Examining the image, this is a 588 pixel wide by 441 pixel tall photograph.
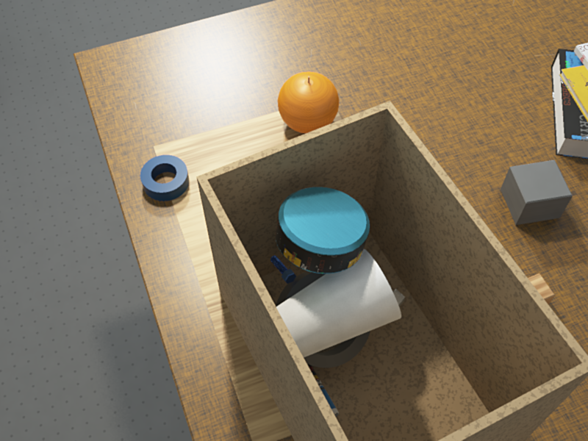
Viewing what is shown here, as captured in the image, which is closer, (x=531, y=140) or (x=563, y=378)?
(x=563, y=378)

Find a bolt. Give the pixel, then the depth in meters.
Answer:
(285, 273), 0.720 meters

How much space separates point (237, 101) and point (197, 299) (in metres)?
0.306

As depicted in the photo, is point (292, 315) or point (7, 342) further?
point (7, 342)

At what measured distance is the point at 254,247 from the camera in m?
0.753

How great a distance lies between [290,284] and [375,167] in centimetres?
15.3

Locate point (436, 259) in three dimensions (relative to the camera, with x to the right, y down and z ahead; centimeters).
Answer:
(14.2, 3.8, 69.5)

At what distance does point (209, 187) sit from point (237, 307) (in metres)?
0.154

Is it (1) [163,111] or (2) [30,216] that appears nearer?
(1) [163,111]

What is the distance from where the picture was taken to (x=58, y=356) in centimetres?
153.0

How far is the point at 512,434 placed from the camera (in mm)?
607

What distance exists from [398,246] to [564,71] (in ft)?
1.206

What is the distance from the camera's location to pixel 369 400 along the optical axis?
73.3cm

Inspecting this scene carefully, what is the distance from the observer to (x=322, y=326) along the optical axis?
63.7cm

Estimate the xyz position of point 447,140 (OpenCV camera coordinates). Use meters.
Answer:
(0.204, -0.106, 0.927)

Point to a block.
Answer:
[535, 192]

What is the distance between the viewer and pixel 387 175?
727 millimetres

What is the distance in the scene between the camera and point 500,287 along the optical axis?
1.959 feet

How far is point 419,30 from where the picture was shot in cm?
104.2

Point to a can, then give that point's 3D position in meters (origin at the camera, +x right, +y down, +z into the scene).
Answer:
[322, 230], at (0.025, 0.009, 0.631)
